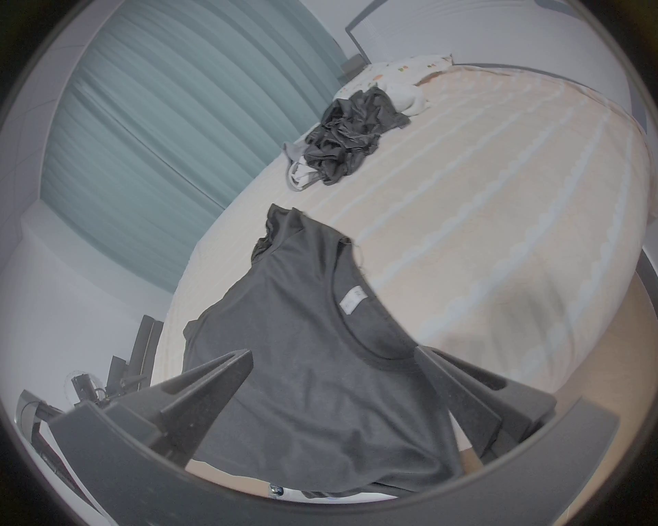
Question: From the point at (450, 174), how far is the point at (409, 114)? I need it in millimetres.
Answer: ~297 millimetres.

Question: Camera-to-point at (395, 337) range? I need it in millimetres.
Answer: ~157 millimetres.

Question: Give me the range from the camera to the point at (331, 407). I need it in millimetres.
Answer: ~151 millimetres.

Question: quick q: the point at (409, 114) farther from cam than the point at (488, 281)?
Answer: Yes.

